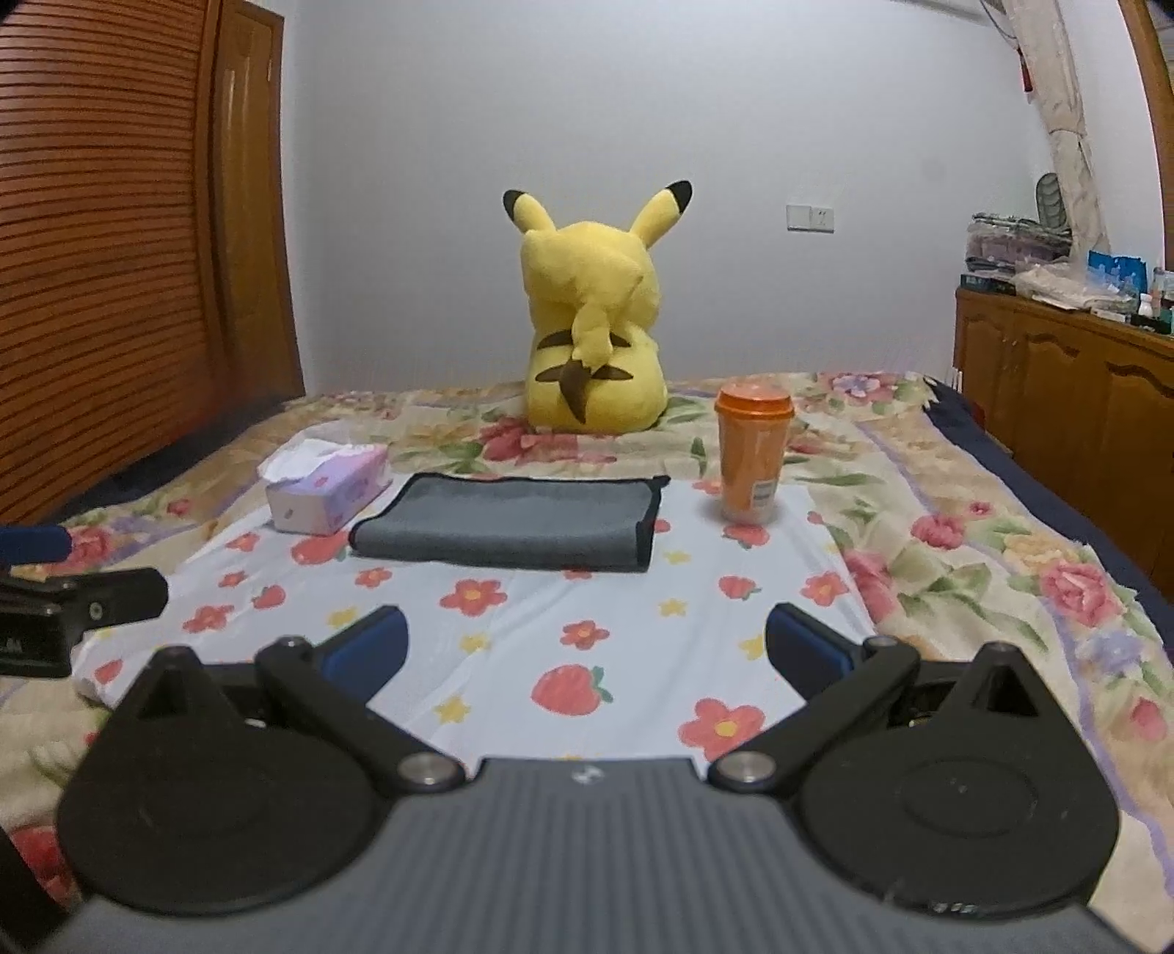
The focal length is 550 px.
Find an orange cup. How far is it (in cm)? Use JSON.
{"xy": [756, 412], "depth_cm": 49.8}
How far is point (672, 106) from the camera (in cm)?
147.9
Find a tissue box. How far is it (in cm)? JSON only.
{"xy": [320, 501], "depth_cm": 53.5}
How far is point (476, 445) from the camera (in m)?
0.848
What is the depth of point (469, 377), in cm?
193.8
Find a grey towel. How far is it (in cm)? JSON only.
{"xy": [511, 521], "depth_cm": 53.7}
